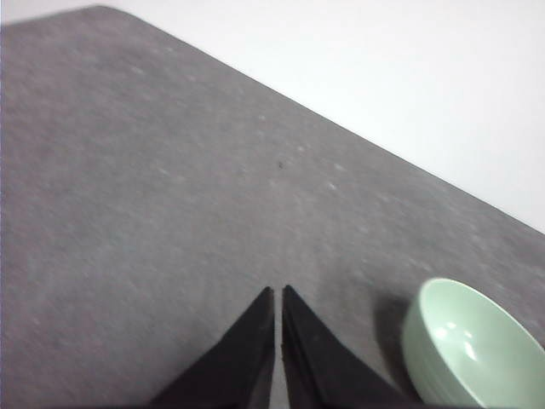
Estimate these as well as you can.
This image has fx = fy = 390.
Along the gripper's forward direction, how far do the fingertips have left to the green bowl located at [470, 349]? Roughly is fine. 17 centimetres
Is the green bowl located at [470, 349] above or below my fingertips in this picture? below
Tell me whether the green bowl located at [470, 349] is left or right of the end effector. right
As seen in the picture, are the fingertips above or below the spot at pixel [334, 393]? above
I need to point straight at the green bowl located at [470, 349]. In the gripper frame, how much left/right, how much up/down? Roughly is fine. right by 17 centimetres / down by 17 centimetres
